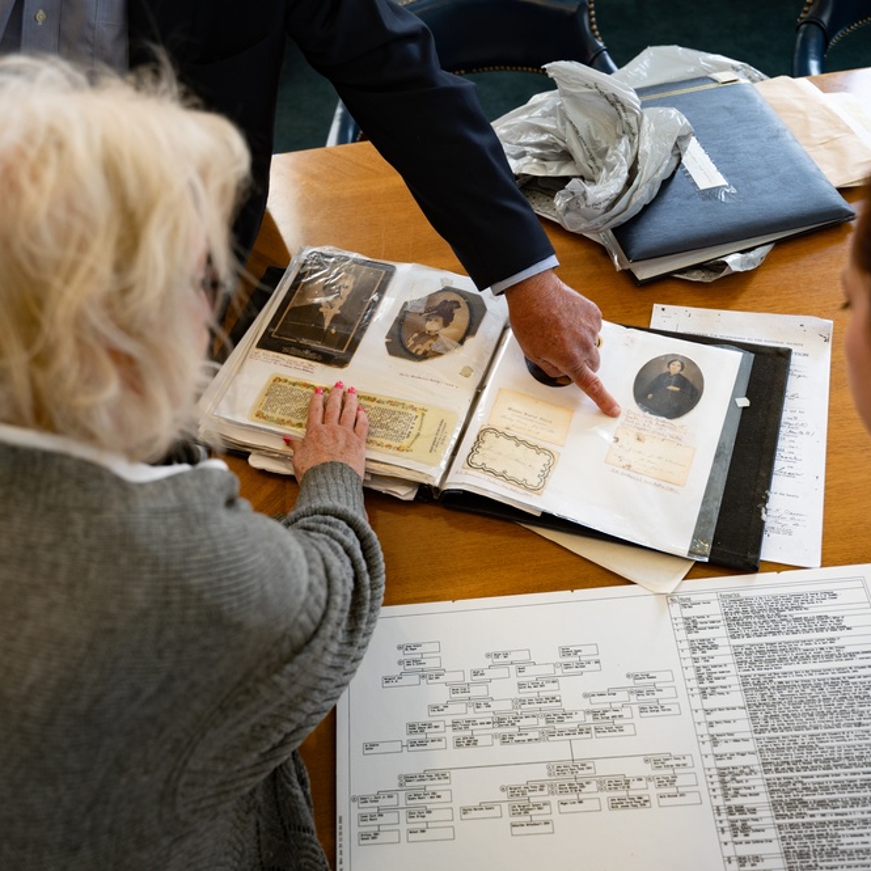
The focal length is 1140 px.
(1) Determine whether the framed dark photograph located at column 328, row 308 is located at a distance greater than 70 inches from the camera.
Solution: nope
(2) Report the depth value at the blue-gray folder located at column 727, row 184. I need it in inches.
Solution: Close to 49.5 inches.
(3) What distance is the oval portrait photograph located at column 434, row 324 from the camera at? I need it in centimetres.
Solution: 117.4 centimetres from the camera.
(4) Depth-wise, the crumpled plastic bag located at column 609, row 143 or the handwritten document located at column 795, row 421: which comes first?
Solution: Going with the handwritten document.
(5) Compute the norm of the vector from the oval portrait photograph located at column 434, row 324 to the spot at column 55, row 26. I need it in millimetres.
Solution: Approximately 485 millimetres.
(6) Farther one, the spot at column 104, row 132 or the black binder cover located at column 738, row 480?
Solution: The black binder cover located at column 738, row 480.
